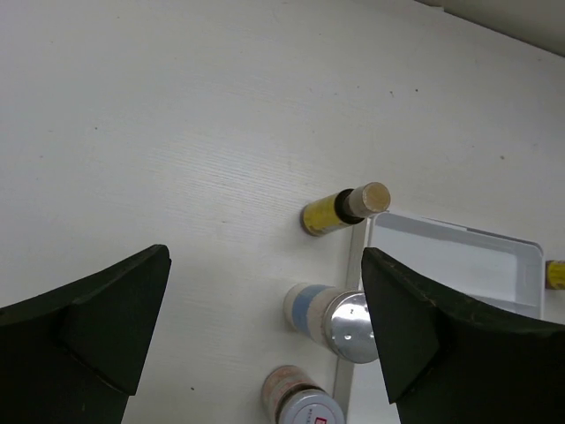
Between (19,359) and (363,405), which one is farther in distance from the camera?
(363,405)

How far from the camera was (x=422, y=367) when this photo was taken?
3.39 inches

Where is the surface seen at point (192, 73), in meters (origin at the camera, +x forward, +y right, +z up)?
(0.436, -0.106, 0.179)

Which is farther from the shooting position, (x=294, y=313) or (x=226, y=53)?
(x=226, y=53)

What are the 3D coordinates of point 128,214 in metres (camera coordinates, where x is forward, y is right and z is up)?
(0.394, -0.168, 0.001)

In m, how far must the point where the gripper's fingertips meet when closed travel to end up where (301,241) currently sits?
0.291

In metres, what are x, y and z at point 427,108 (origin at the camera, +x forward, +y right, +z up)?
(0.514, 0.227, 0.160)

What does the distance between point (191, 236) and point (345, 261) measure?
0.197m

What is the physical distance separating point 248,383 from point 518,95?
60.1 centimetres

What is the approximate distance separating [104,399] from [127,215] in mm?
323

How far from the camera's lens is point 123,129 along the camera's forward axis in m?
0.406

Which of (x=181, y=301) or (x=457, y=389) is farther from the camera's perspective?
(x=181, y=301)

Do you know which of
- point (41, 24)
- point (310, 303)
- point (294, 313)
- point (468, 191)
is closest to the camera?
point (310, 303)

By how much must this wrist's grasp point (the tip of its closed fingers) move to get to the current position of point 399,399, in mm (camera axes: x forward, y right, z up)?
(-46, 42, -39)

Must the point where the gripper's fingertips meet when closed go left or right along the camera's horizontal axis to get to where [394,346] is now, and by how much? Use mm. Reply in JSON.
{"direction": "right", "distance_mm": 42}

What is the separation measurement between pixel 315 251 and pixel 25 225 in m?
0.329

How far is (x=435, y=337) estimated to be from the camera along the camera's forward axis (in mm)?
79

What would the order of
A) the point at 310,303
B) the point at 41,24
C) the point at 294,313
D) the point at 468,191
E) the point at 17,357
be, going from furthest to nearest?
the point at 468,191, the point at 41,24, the point at 294,313, the point at 310,303, the point at 17,357

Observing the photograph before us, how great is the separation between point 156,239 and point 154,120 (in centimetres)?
14.4

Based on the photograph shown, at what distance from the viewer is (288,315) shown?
1.322 ft

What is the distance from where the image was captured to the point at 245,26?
0.463m

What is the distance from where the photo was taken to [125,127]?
16.02 inches

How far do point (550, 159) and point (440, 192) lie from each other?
0.224m

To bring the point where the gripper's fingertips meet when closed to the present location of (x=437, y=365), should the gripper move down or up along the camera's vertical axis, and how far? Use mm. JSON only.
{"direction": "down", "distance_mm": 17}

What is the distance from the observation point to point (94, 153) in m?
0.394

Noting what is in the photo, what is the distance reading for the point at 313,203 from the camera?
40.7 cm

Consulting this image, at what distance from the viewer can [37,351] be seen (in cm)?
7.0
